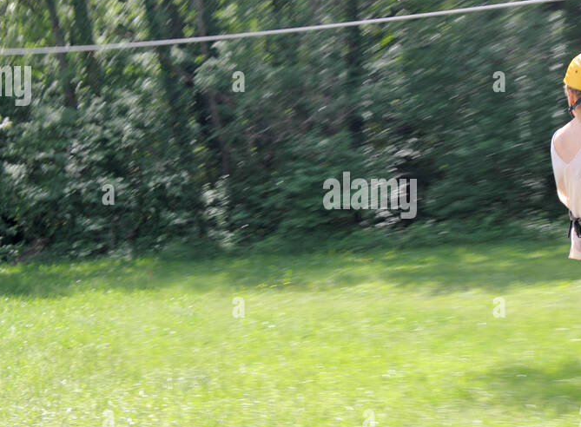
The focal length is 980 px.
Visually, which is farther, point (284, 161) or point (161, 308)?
point (284, 161)

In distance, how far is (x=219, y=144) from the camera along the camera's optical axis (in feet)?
74.6

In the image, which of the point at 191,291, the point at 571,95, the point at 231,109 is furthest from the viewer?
the point at 231,109

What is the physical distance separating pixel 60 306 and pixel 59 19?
13.7 m

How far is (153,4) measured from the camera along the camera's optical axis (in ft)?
79.9

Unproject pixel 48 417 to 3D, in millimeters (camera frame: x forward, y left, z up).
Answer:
(8199, 1984, -1684)

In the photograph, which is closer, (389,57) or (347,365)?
(347,365)

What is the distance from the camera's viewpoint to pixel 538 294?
11650 mm

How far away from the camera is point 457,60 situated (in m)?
19.6

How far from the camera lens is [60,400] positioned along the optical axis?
28.9 ft

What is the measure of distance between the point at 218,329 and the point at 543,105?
933 cm

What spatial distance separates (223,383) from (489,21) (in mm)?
12661

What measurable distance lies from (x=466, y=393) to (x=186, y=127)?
16331mm

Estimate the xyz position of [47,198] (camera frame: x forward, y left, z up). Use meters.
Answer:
(23.62, 5.70, 0.35)

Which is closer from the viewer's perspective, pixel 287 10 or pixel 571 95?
pixel 571 95

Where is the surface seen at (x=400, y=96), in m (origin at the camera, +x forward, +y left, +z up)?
(20.36, -2.30, 2.44)

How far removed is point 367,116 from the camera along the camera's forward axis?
822 inches

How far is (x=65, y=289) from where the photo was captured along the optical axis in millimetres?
17188

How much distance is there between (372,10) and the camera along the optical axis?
21925 mm

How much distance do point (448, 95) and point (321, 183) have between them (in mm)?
3249

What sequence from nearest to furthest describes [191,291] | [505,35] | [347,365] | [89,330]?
[347,365] → [89,330] → [191,291] → [505,35]

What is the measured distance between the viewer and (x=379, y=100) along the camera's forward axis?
67.9ft

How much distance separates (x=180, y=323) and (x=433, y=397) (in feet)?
18.6
